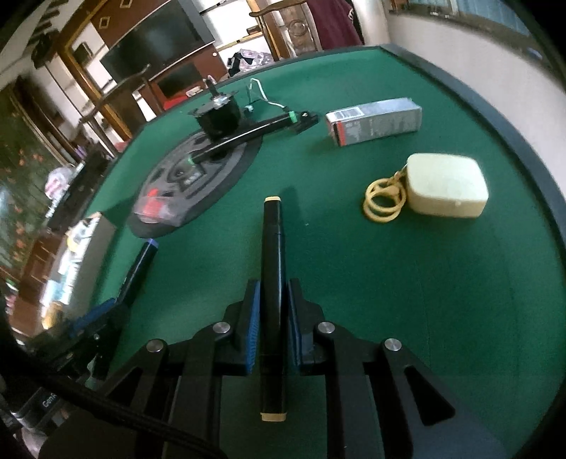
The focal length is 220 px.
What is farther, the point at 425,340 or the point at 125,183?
the point at 125,183

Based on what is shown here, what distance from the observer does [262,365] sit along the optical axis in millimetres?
95

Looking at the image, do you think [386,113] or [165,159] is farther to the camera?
[165,159]

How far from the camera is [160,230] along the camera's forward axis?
221 mm

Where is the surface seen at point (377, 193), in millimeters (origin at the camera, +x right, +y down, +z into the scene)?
(76, -28, 141)

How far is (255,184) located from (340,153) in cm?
8.4

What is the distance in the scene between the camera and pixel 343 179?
0.17 meters

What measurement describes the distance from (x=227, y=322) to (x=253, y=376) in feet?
0.18

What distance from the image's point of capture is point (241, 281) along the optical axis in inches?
5.88

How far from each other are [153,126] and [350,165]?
25.60 inches

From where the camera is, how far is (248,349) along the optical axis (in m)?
0.07

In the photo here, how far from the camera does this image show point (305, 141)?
21.1 centimetres

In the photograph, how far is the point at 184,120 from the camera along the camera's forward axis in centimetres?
43.1

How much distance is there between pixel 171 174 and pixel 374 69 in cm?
39.1

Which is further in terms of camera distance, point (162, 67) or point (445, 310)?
point (162, 67)

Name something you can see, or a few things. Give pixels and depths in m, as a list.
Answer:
- purple-capped marker (140, 268): 0.185 m
- small red-and-grey carton (374, 121): 0.158 m

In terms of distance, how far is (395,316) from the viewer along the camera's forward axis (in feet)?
0.33

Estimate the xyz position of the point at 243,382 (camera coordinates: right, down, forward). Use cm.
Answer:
(-1.7, 9.0, 10.9)
